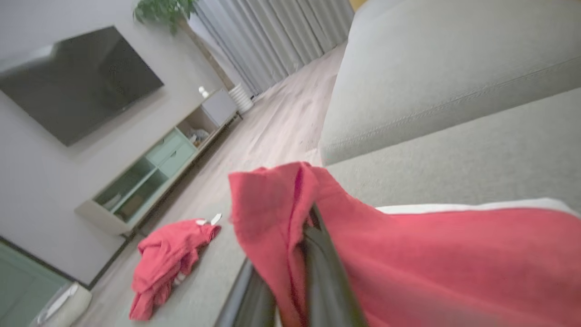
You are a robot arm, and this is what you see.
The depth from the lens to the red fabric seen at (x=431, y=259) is 13.3 cm.
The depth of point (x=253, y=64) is 365.6 cm.
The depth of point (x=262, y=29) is 327.9 cm.
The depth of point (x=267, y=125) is 220.6 cm.
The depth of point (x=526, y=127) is 21.2 cm.
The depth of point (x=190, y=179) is 238.2 cm.
